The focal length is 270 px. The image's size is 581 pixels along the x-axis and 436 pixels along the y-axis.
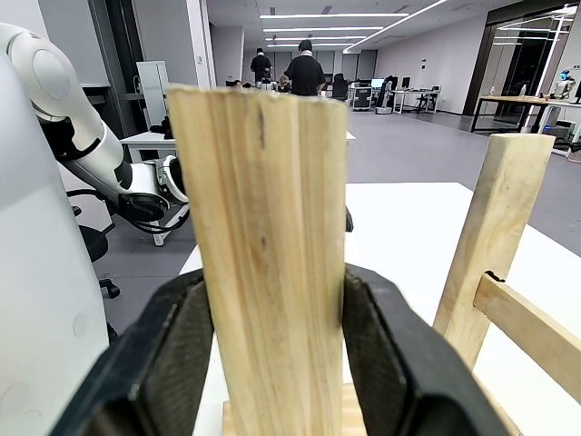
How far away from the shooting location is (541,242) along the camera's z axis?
49.0 centimetres

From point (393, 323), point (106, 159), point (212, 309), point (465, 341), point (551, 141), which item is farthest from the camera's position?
point (106, 159)

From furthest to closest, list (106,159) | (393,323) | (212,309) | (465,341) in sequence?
(106,159)
(465,341)
(212,309)
(393,323)

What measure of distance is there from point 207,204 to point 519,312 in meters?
0.20

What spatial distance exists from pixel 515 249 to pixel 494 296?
37 millimetres

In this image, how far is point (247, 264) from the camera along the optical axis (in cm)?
7.5

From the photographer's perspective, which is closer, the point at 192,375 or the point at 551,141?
the point at 192,375

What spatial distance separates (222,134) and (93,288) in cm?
29.4

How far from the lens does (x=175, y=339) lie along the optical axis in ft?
0.21

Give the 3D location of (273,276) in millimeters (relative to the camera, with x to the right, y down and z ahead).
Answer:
(-3, 9, 77)

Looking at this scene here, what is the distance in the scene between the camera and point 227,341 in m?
0.09

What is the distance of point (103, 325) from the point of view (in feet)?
0.97

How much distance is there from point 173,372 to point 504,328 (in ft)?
0.69

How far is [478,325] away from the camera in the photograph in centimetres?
21.7

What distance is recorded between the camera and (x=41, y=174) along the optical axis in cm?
21.6

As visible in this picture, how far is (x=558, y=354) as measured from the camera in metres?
0.15

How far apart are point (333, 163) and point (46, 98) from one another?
1.064 feet

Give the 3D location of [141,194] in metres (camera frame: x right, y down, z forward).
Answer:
(-0.205, -0.069, 0.393)

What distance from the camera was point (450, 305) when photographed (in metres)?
0.21

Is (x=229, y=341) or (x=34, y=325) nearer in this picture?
(x=229, y=341)

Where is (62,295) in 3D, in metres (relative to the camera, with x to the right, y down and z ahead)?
(-0.190, 0.045, 0.234)

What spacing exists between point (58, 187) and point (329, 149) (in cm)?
26.9

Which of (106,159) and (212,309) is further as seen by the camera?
(106,159)
